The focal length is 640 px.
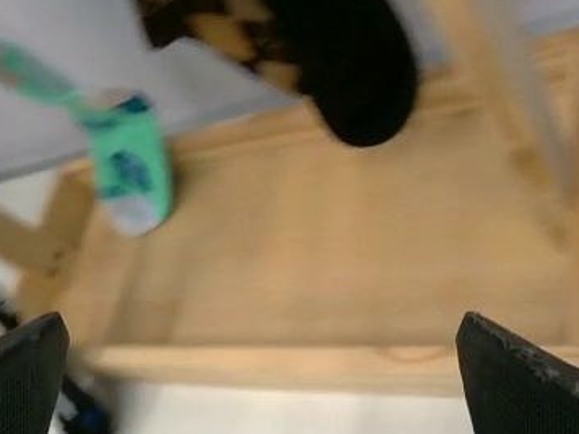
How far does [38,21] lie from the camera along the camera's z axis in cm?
65.3

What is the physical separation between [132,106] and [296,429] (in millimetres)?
314

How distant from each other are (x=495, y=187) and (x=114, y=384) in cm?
37.4

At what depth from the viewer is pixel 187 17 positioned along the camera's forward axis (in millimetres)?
410

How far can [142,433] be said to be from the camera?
0.53 meters

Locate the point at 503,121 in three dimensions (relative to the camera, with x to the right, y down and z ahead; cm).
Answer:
(10.1, -4.5, 30.5)

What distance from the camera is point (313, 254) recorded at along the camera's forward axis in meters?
0.52

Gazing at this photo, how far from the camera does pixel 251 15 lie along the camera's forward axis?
0.42 meters

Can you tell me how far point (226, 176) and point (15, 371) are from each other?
0.52 meters

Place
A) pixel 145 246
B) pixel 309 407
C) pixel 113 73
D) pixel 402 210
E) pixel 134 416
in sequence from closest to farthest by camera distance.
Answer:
pixel 309 407 → pixel 402 210 → pixel 134 416 → pixel 145 246 → pixel 113 73

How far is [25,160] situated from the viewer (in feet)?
2.99

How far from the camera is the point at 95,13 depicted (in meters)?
0.63

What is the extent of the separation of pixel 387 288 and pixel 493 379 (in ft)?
1.11

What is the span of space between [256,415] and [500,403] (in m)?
0.38

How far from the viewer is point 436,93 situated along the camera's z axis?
48.9 cm

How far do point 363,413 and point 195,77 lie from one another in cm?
40.7

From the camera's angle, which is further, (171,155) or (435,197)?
(171,155)

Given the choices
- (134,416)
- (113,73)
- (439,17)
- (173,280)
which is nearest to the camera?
(439,17)

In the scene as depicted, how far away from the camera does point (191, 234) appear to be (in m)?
0.62

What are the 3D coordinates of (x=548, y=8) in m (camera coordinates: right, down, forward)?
(0.211, -0.169, 0.525)

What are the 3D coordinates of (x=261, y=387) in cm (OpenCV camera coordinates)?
(-2.2, 12.9, 47.8)

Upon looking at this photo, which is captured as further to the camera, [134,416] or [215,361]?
[134,416]

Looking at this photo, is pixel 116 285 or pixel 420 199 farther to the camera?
pixel 116 285
